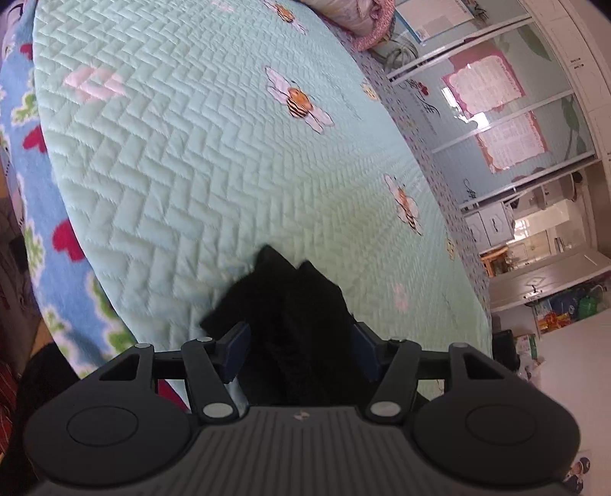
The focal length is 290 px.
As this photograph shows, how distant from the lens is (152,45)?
0.205 metres

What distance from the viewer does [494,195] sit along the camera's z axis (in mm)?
2097

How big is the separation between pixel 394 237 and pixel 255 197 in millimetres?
309

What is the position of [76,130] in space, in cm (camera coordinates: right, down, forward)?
(-15.5, -8.9, 13.5)

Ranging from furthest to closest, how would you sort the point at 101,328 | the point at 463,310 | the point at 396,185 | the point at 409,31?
the point at 409,31
the point at 463,310
the point at 396,185
the point at 101,328

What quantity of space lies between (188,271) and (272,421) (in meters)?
0.144

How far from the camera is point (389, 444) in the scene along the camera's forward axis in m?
0.048

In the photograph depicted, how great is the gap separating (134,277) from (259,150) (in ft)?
0.624

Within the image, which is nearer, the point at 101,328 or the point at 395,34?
the point at 101,328

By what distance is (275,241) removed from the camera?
0.835 ft

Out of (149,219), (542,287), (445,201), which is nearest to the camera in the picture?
(149,219)

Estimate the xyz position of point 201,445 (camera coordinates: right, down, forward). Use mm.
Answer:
(-21, 38, 47)

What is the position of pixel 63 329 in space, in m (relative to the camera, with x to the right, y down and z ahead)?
(-0.139, 0.040, 0.119)

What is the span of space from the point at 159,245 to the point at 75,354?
9.0 cm

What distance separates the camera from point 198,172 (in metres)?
0.212

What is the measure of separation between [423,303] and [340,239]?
0.868 feet

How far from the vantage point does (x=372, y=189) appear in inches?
18.96

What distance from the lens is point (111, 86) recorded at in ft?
0.533

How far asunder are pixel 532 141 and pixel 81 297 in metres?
2.814

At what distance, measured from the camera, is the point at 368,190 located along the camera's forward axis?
46.4 centimetres

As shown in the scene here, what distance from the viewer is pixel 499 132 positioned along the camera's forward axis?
1.801 meters

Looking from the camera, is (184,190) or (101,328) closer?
(101,328)

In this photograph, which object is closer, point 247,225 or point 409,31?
point 247,225
